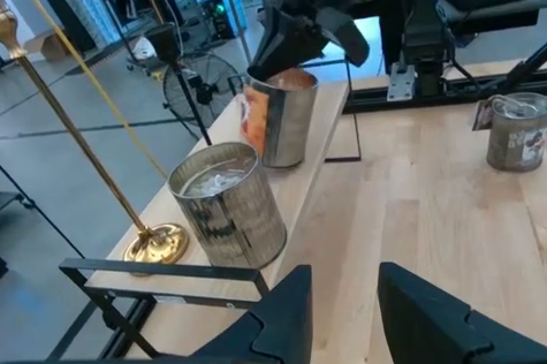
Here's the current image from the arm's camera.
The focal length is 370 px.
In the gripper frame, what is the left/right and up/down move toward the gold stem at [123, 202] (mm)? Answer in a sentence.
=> To line the gripper up with the gold stem at [123, 202] in its own frame, it should move 188 millimetres to the left and 59 millimetres down.
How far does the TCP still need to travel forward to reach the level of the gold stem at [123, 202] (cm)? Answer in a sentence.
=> In the pointing direction, the distance still to close between the jaws and the gold stem at [123, 202] is 24.2 centimetres.
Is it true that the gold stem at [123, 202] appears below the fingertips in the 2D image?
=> No.
